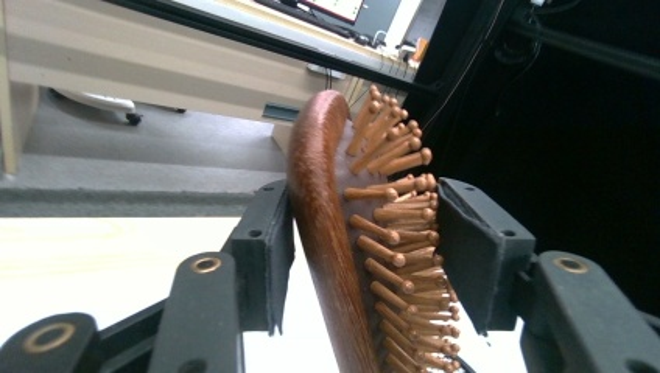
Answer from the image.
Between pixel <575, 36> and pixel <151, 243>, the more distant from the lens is pixel <575, 36>.
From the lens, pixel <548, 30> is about 1.129 metres away.
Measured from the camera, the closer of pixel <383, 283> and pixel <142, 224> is pixel <383, 283>.
